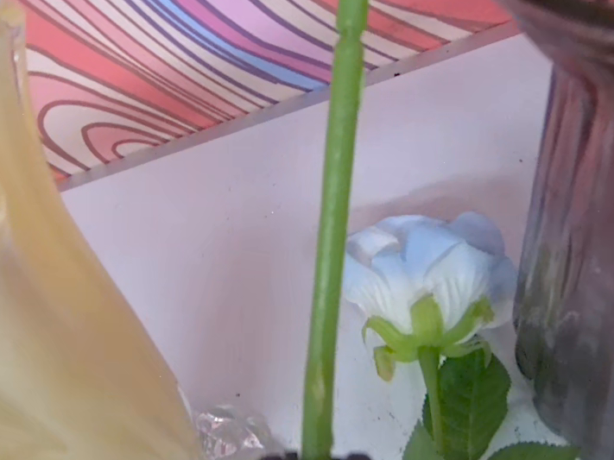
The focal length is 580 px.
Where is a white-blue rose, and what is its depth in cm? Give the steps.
Location: (431, 274)
Edges: (358, 312), (505, 253)
Size in the image = sqrt((505 - 358)^2 + (312 - 253)^2) = 158 px
Actual size ≈ 7.2 cm
Depth = focal length * actual size / size in the image = 580 * 7.2 / 158 = 26.4 cm
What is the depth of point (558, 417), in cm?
22.3
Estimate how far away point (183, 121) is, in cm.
48.8
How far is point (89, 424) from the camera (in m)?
0.142
